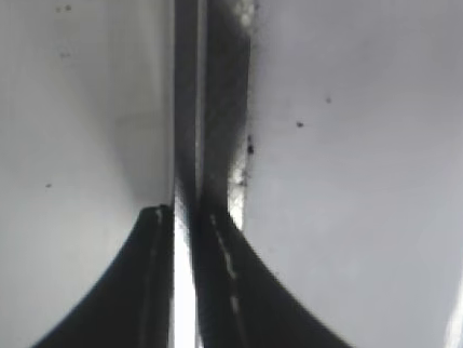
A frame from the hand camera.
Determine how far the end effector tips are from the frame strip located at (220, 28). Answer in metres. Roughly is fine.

0.05 m

